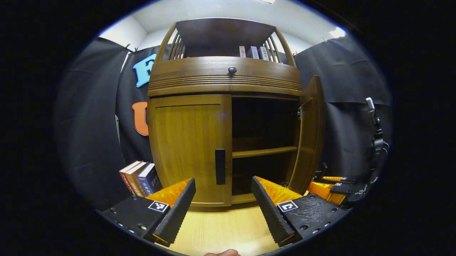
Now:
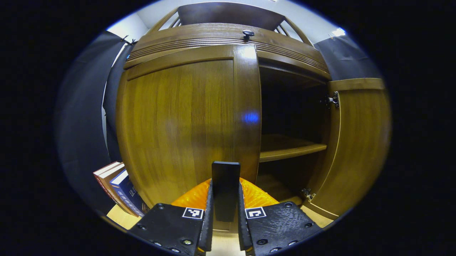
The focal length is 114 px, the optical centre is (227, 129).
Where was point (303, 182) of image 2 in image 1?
[282, 175]
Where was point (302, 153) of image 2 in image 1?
[271, 152]
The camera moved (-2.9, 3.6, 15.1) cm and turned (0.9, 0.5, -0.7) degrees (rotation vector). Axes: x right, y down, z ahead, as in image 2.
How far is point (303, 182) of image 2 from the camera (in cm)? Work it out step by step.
Same point in image 1: (282, 175)
Lens distortion: too large to triangulate
Estimated depth ≈ 33.5 cm
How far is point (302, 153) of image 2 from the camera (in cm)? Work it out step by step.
Same point in image 1: (271, 152)
Lens distortion: too large to triangulate
Estimated depth ≈ 22.8 cm
